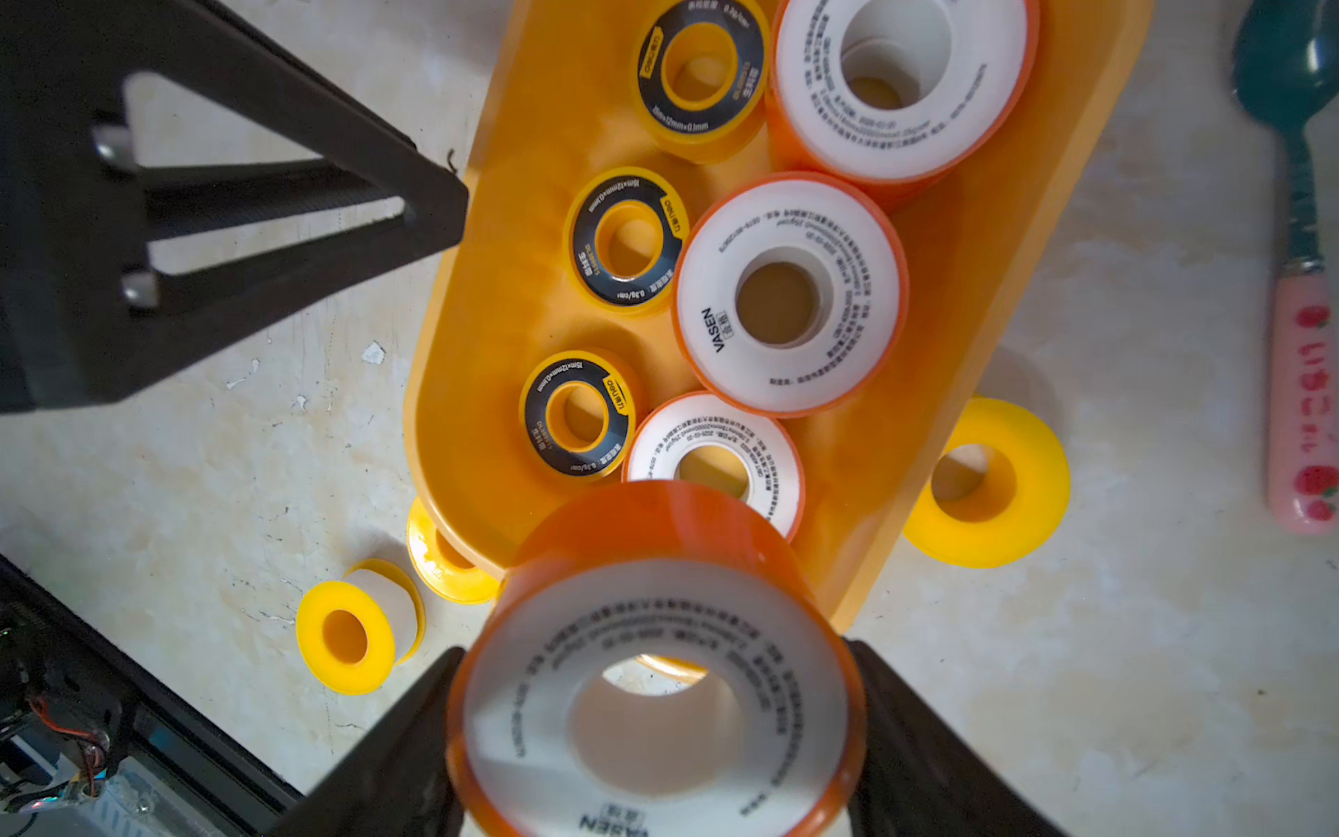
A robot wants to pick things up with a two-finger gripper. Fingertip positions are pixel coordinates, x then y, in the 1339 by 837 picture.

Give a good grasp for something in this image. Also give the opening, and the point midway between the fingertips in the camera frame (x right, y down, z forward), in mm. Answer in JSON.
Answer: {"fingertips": [[336, 552], [411, 685]], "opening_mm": 79, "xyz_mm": [-154, 109, 257]}

